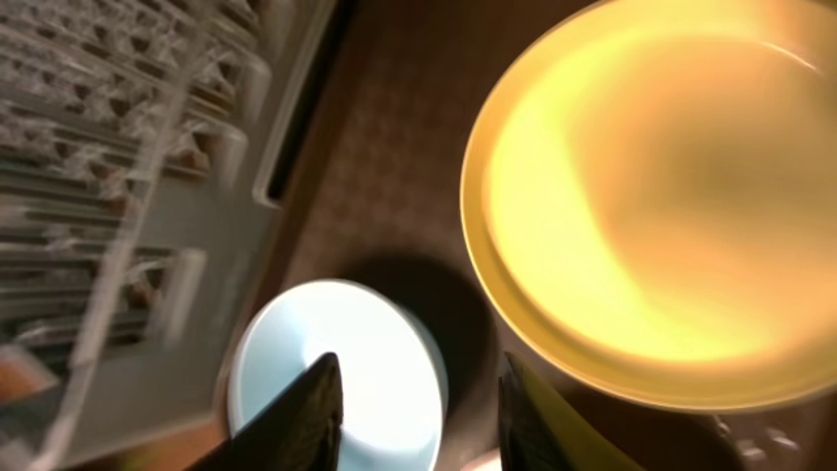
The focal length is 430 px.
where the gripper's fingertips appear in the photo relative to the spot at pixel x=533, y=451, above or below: Above
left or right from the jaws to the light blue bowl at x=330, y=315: Left
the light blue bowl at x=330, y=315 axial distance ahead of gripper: 0.140 meters
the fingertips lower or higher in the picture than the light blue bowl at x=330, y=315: Lower
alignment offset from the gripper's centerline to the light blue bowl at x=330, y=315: Left by 0.052 meters and down by 0.080 meters
